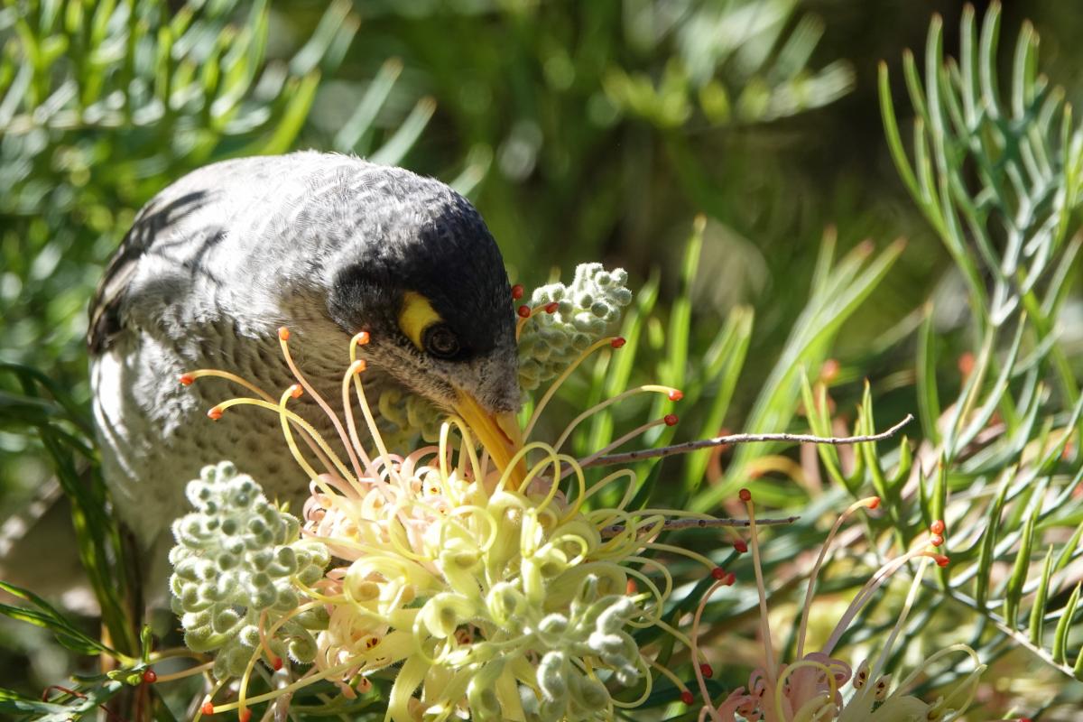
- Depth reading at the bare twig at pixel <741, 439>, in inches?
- 13.3 inches.
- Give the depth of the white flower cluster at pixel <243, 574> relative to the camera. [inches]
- 11.9 inches.
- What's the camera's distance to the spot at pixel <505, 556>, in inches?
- 13.0 inches.
